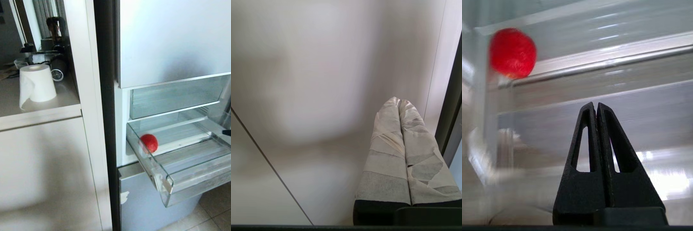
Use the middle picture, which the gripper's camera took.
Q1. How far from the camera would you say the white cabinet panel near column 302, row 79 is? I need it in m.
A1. 0.428 m

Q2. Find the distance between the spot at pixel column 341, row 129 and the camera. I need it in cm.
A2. 56.0 cm

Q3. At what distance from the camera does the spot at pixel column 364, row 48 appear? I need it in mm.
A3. 423 mm

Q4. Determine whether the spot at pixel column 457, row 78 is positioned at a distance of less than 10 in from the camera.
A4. no

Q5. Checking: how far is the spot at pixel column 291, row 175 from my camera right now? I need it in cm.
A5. 61.4 cm

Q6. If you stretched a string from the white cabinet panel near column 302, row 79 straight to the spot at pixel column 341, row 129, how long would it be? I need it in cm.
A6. 18.3 cm

